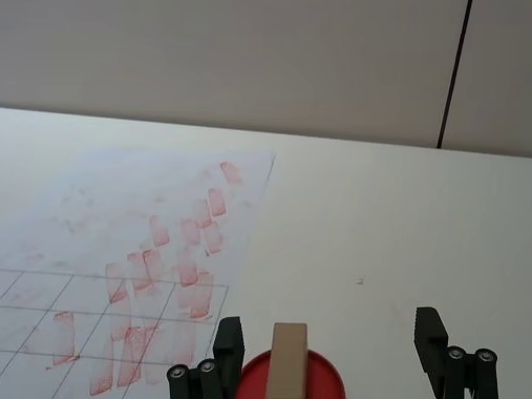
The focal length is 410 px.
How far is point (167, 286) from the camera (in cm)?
30.4
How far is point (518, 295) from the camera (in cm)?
30.6
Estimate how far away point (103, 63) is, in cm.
46.6
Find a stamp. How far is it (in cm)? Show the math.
Pixel: (289, 371)
Edges: (268, 371), (305, 373)
Size in the image = √((305 - 268)² + (373 - 371)²) = 37 px
Actual size ≈ 1.8 cm
Distance from the camera = focal length × actual size / size in the image = 410 × 1.8 / 37 = 19.9 cm
